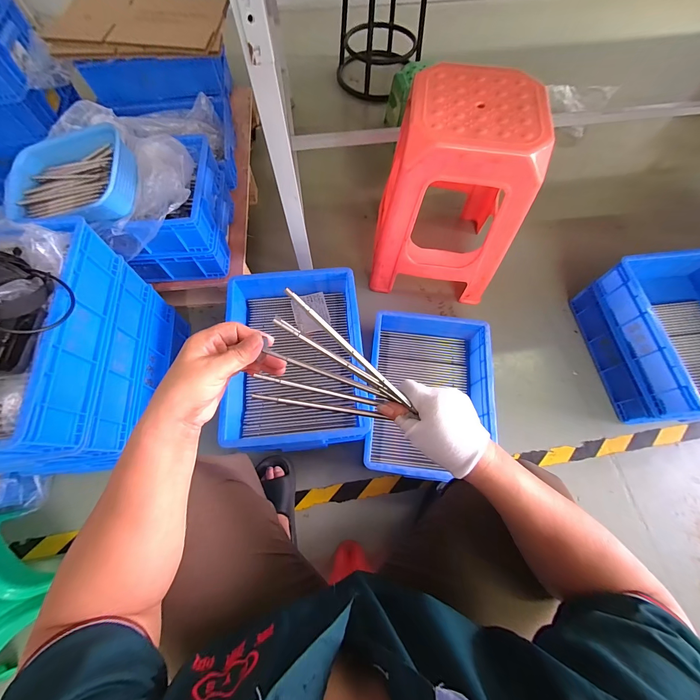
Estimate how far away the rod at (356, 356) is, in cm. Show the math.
Edges: (285, 290), (417, 416)
Actual size ≈ 18.5 cm
Size in the image = √((417 − 285)² + (416 − 290)²) = 182 px
Focal length ≈ 300 px
Depth = focal length × actual size ÷ size in the image = 300 × 18.5 ÷ 182 = 30.5 cm
